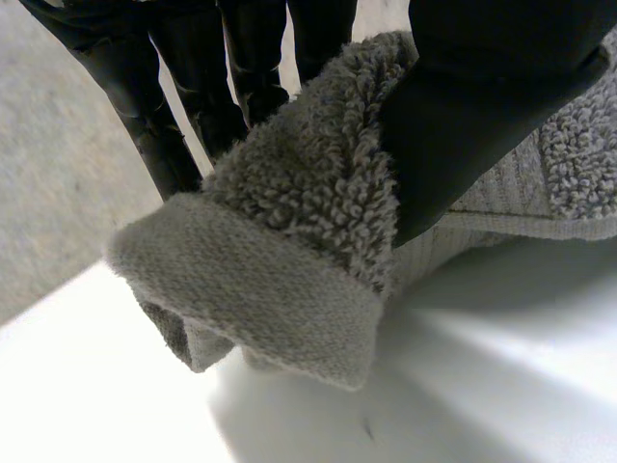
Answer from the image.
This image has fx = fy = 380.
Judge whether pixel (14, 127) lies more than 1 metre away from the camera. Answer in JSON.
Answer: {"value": false}
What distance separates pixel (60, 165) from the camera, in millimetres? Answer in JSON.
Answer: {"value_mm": 503}
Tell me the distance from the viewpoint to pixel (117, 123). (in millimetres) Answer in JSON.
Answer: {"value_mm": 527}
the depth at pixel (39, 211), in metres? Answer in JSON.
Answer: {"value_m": 0.50}
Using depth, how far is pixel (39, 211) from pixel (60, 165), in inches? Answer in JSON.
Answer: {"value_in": 3}
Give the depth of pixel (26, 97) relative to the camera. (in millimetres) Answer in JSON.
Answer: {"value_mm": 473}
